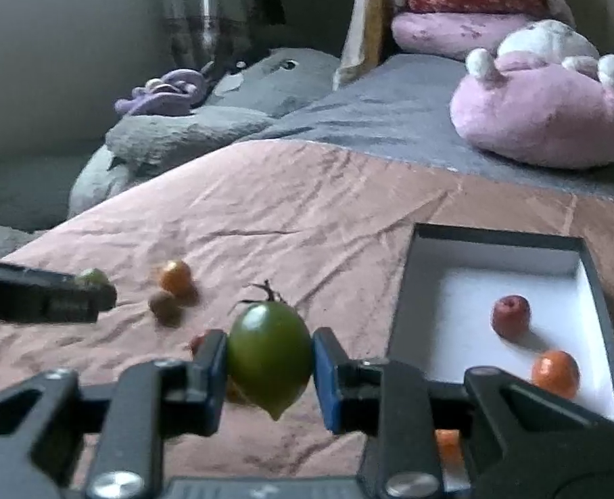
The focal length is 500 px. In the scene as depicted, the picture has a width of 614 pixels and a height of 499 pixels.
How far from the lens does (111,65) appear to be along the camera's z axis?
1.461 meters

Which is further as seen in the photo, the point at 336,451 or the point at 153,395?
the point at 336,451

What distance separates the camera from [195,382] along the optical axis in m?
0.098

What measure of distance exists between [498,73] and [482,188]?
203 millimetres

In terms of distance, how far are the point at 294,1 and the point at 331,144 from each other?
58.66 inches

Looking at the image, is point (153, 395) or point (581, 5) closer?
point (153, 395)

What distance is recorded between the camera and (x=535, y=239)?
461mm

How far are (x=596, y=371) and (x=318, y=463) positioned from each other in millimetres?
233

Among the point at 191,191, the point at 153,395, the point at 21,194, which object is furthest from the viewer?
the point at 21,194

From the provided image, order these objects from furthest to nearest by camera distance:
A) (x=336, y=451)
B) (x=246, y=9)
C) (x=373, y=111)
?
(x=246, y=9) → (x=373, y=111) → (x=336, y=451)

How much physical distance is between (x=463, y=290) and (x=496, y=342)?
0.072 m

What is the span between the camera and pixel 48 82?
1.279m

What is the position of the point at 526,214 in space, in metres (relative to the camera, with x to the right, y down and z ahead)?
(0.263, -0.038, 0.561)

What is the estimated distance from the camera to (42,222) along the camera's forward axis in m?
1.116

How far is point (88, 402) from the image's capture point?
0.083 metres

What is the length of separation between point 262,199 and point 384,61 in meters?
0.965

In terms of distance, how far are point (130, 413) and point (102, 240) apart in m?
0.510

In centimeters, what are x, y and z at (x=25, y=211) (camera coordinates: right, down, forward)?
(-68.7, -8.5, 109.1)

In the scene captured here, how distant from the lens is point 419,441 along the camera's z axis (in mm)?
70

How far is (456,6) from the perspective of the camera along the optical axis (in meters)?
1.215

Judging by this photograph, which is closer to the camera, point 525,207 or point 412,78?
point 525,207

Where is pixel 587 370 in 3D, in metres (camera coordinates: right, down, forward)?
(0.233, 0.102, 0.360)

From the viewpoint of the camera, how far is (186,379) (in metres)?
0.098
